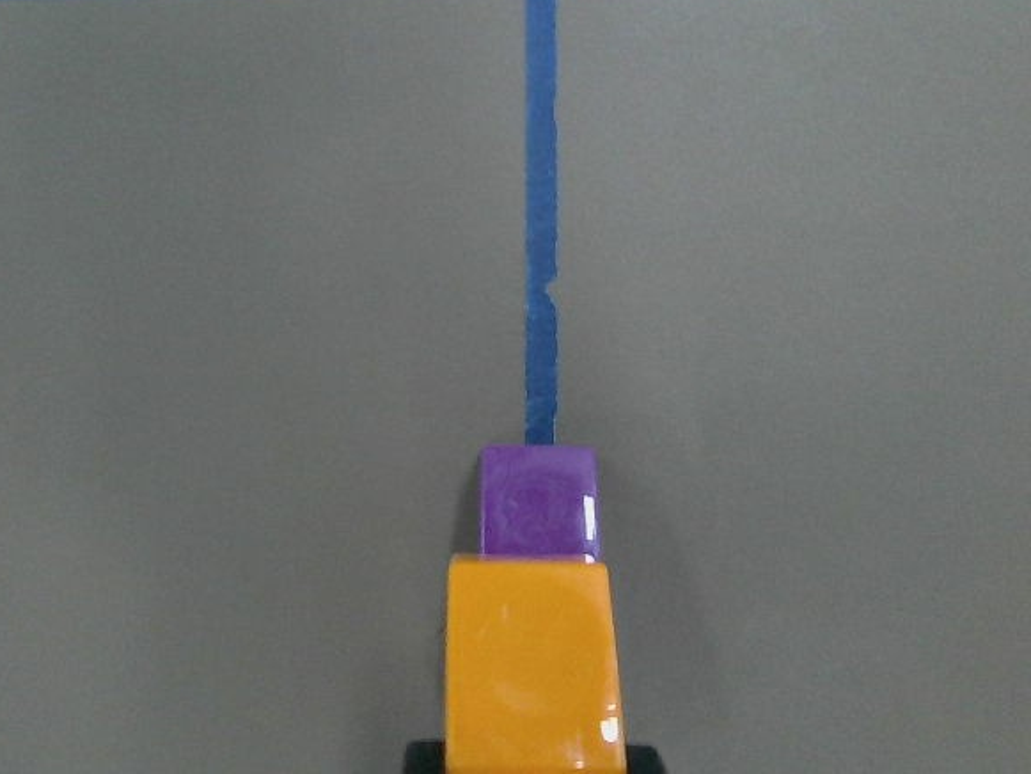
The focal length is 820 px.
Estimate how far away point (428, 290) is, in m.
0.25
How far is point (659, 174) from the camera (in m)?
0.25
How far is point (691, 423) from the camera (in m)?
0.24
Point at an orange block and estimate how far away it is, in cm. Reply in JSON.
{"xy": [531, 684], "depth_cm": 17.4}
